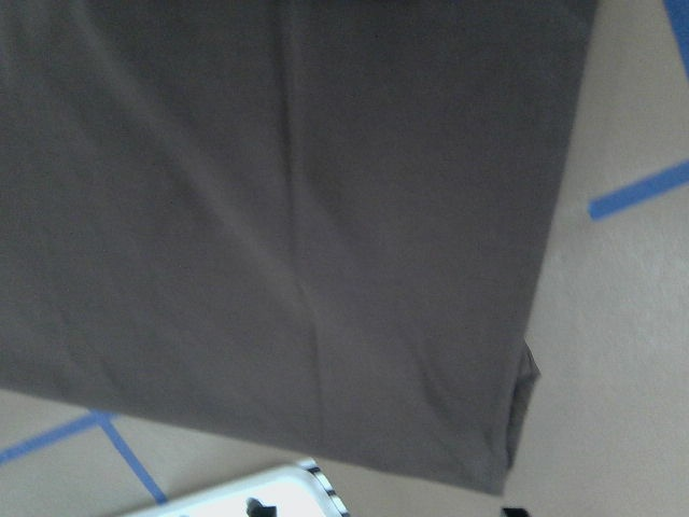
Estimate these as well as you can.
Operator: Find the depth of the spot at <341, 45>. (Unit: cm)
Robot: I'd estimate 24.0 centimetres.
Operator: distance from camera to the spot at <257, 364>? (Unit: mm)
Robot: It's roughly 319 millimetres from the lens.
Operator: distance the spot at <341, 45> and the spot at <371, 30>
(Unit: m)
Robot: I get 0.016 metres.
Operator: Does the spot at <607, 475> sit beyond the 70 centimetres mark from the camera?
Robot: No.
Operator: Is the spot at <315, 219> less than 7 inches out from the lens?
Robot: No.
